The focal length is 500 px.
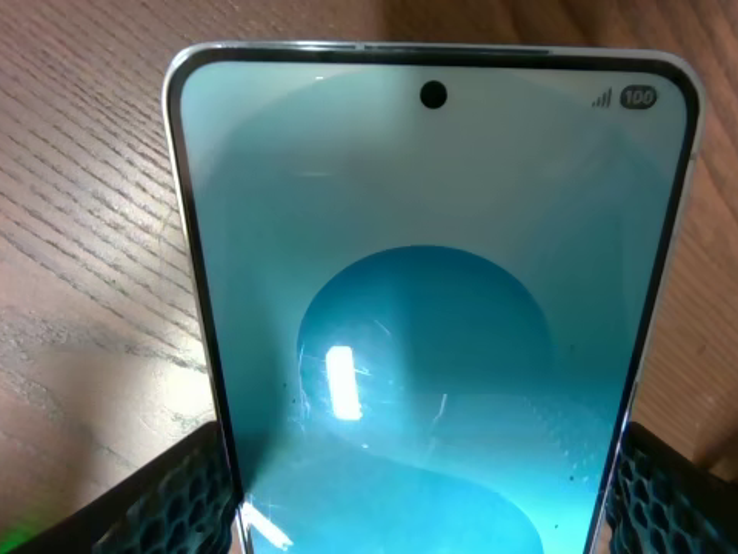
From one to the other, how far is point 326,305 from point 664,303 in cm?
21.4

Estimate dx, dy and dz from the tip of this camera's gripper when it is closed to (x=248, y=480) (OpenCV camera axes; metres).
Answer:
(-0.030, 0.004, 0.000)

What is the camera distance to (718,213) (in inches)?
8.36

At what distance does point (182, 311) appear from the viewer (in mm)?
213

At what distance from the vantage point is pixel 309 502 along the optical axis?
3.77 inches

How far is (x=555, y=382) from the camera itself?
79 millimetres

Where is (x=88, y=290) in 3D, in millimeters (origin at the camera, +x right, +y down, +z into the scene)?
(-109, 5, 206)

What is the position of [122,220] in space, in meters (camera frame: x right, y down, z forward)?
(-0.092, -0.021, 0.195)

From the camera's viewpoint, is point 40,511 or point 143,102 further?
point 40,511

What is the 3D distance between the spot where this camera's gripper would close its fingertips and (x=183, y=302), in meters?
0.145

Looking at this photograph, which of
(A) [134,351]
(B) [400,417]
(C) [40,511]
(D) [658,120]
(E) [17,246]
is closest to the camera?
(D) [658,120]

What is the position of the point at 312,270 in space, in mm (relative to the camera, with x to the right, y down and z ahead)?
(-8, -1, 76)

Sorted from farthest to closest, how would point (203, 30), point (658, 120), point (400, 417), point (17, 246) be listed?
point (17, 246), point (203, 30), point (400, 417), point (658, 120)

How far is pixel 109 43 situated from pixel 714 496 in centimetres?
19.9

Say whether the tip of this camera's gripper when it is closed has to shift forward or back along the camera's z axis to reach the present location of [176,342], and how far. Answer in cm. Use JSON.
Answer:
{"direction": "forward", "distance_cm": 12.4}

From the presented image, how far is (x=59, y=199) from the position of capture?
190mm

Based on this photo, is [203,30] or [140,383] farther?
[140,383]

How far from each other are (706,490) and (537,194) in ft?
0.155

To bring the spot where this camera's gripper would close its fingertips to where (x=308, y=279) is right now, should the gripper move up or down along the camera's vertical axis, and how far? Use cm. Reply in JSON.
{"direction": "up", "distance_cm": 3.3}

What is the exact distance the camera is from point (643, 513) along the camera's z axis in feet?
0.252

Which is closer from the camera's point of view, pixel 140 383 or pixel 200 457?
pixel 200 457

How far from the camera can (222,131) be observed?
70 millimetres

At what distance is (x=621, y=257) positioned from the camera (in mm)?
70

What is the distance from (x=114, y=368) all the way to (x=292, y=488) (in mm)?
158

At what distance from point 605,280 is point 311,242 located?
0.145 ft

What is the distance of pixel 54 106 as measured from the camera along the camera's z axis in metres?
0.176

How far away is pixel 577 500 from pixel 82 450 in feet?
0.748
